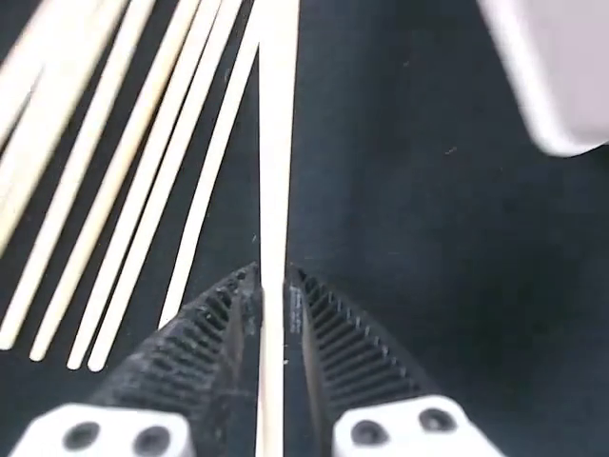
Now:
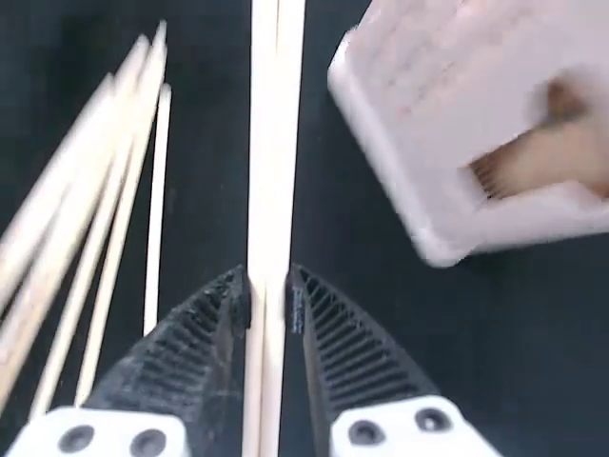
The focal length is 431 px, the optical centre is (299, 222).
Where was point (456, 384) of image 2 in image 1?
[532, 326]
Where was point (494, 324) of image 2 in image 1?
[595, 253]
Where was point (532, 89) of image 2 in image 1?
out of view
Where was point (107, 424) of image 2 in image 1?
on the gripper
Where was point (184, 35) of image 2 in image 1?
out of view
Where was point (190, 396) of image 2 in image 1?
on the gripper
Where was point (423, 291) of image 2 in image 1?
[504, 211]
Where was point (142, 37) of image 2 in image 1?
out of view
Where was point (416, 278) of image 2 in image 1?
[496, 193]
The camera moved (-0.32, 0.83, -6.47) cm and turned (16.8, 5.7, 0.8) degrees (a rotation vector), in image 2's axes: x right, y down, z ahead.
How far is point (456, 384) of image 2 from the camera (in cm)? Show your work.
Same point in image 1: (532, 326)
Lens distortion: small
Without the rotation = (532, 326) rotated by (-16.8, -5.7, -0.8) degrees = (505, 461)
Disparity in y = 461 - 384 = 77 px
Pixels from centre = 461 - 222 = 239 px
Depth = (focal length · move down - pixels from centre · move ahead) / disparity = (431 · 0.83 - 239 · (-6.47)) / 77 = (357.73 - (-1546.33)) / 77 = 1904.06 / 77 = 24.7 cm
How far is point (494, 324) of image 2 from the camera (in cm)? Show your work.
Same point in image 1: (595, 253)
Lens distortion: small
Without the rotation = (595, 253) rotated by (-16.8, -5.7, -0.8) degrees = (553, 376)
Disparity in x = 553 - 494 = 59 px
Pixels from centre = 553 - 299 = 254 px
Depth = (focal length · move right - pixels from centre · move ahead) / disparity = (431 · (-0.32) - 254 · (-6.47)) / 59 = (-137.92 - (-1643.38)) / 59 = 1505.46 / 59 = 25.5 cm
